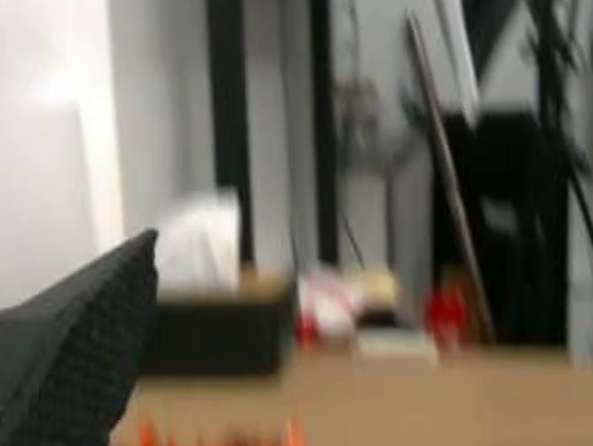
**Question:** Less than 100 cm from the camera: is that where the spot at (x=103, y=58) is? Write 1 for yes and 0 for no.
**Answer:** 1

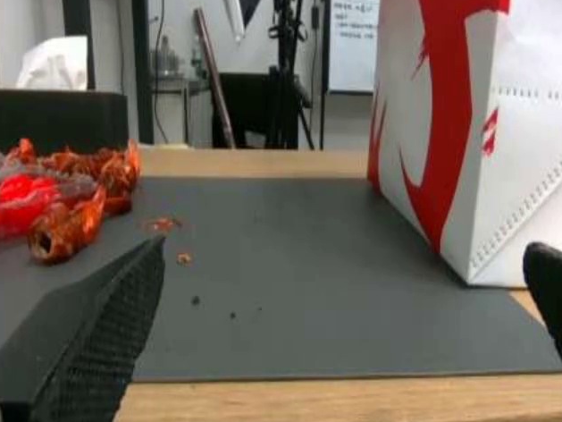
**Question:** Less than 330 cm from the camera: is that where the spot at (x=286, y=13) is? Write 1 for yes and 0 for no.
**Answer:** 1

